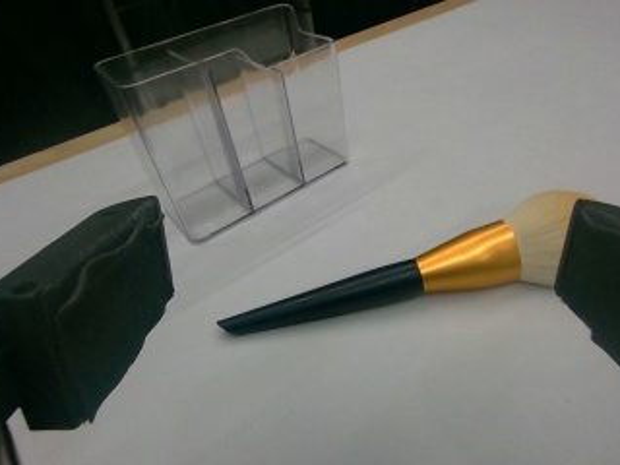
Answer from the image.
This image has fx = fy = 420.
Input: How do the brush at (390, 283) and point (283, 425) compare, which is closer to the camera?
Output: The closer one is point (283, 425).
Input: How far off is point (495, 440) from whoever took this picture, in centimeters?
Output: Somewhere near 14.6 centimeters.
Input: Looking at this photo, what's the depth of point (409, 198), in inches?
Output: That's 10.3 inches.
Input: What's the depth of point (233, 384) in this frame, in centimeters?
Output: That's 18.4 centimeters.
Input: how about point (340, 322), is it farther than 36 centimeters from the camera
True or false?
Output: false
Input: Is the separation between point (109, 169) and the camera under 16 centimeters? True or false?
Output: false
